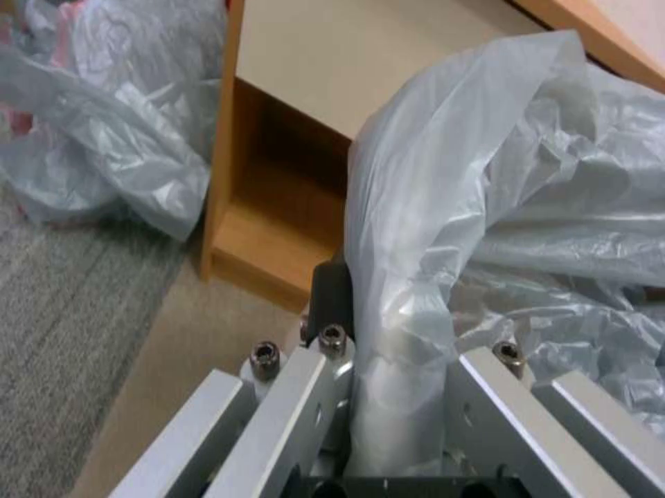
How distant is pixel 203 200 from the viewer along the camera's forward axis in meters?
0.421

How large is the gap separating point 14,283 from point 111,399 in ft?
0.561

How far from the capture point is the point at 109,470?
0.368 m

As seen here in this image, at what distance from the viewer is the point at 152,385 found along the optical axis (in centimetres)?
42.5

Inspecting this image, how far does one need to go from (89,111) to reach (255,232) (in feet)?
0.774

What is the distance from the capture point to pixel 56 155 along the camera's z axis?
43.4 cm

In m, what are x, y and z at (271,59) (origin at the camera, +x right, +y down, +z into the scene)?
(-0.062, -0.140, 0.335)

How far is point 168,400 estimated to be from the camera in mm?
424

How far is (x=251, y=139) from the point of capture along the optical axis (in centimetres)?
54.8

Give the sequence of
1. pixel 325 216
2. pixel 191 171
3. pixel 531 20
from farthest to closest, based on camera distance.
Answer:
1. pixel 325 216
2. pixel 191 171
3. pixel 531 20

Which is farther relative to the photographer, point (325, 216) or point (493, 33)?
point (325, 216)

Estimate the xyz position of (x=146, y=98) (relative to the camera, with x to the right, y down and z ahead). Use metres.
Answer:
(-0.232, -0.139, 0.417)

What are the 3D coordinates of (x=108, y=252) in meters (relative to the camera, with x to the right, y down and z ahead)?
(-0.327, 0.005, 0.488)

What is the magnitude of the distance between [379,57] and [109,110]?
317 millimetres

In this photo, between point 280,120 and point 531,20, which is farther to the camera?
point 280,120

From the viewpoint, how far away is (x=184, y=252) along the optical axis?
53.2cm

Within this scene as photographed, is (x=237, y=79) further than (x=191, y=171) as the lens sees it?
No

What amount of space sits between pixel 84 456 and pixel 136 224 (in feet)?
0.842

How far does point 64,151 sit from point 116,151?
98 millimetres

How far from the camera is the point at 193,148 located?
0.447 m

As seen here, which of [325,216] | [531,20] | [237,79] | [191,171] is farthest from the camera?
[325,216]

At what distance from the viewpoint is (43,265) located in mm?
446

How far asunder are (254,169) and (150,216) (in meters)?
0.213
